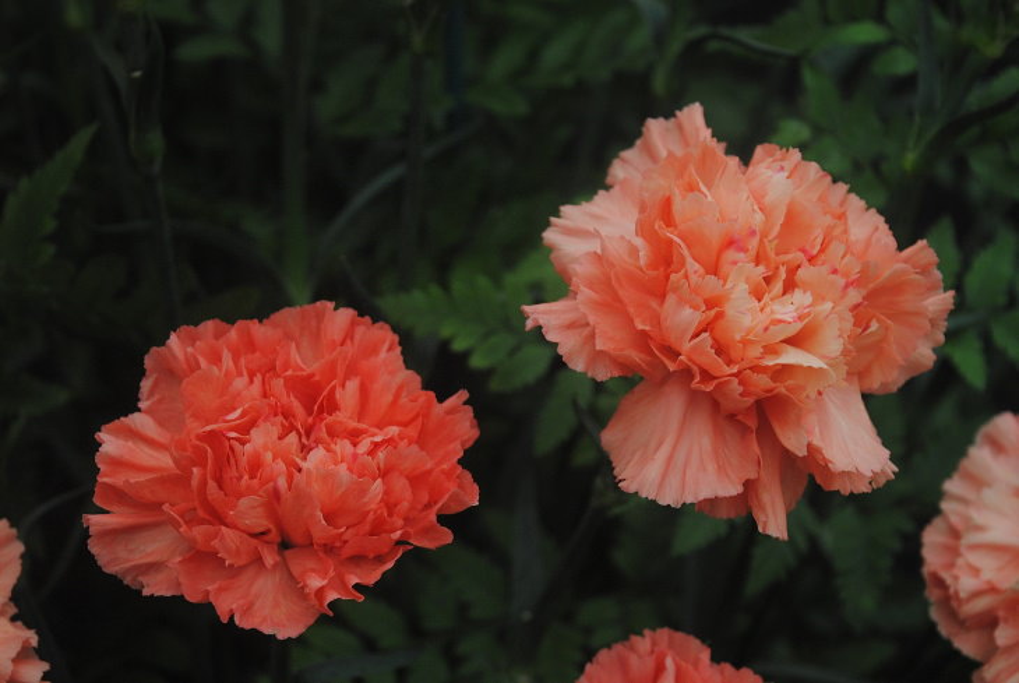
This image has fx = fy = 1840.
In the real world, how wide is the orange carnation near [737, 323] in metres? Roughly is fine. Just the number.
0.07
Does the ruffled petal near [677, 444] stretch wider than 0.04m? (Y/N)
N.
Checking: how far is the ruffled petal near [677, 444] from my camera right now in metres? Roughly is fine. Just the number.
0.30
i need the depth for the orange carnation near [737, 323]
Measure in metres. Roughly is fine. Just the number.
0.29
